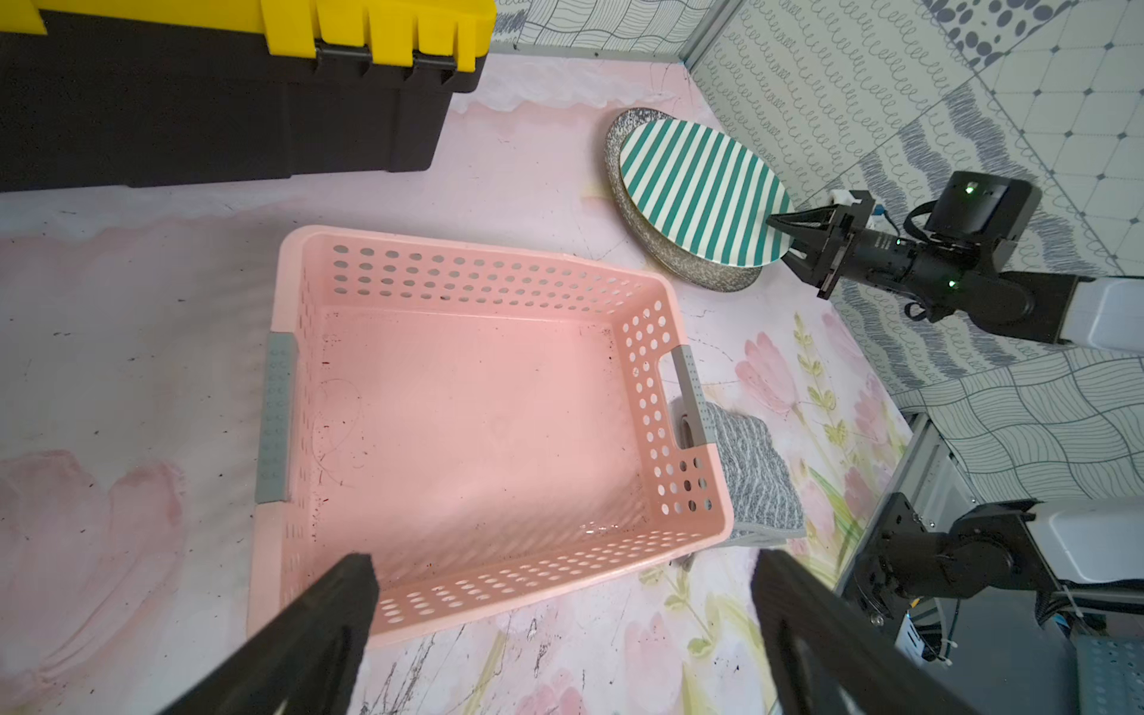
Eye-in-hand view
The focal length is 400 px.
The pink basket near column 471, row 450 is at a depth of 313 mm.
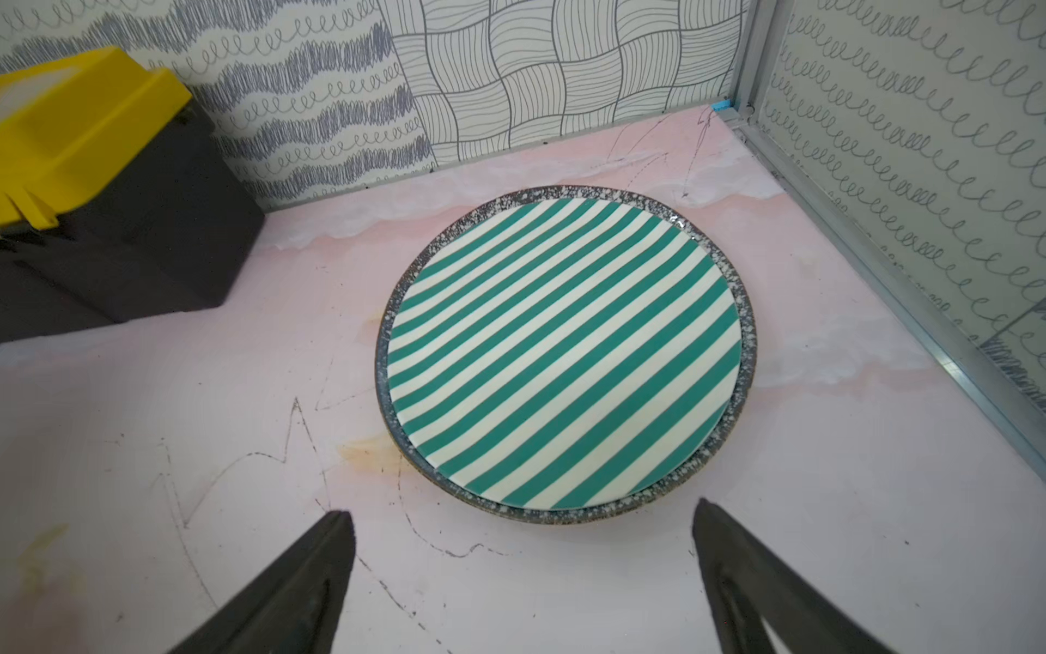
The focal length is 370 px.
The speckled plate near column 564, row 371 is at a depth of 253 mm.
